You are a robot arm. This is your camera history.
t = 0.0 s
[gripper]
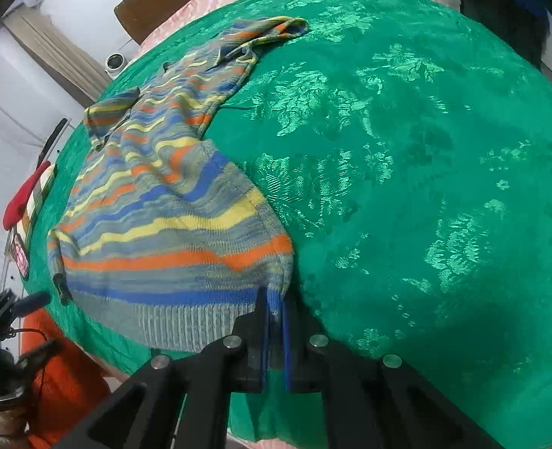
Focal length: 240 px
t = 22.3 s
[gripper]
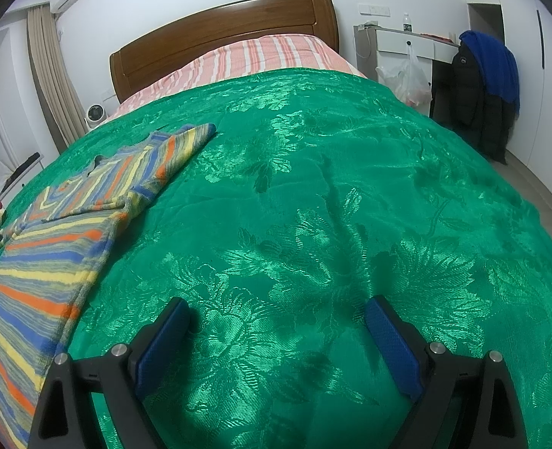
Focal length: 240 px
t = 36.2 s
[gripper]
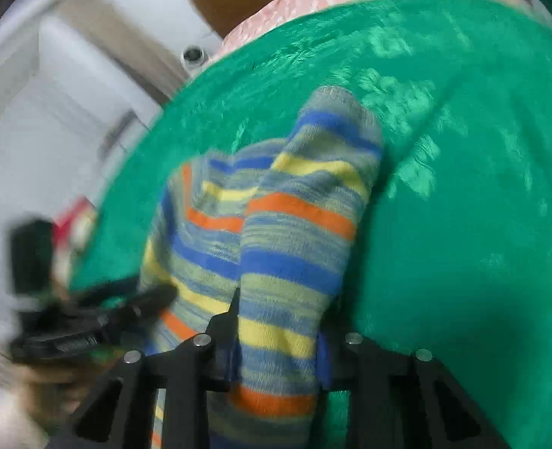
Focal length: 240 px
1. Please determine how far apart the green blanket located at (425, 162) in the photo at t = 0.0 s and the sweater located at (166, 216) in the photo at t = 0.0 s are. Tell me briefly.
Approximately 16.8 cm.
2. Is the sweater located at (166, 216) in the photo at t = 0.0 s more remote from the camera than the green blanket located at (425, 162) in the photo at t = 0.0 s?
Yes.
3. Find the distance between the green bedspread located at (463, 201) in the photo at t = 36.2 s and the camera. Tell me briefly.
Looks like 8.2 cm.
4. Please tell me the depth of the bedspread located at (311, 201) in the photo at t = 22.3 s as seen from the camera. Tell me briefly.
I'd say 16.0 cm.
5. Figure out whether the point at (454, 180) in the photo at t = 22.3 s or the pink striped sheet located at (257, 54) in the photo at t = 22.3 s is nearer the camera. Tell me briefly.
The point at (454, 180) in the photo at t = 22.3 s, by the look of it.
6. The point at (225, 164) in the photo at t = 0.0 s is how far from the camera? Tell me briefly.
Roughly 15.3 cm from the viewpoint.
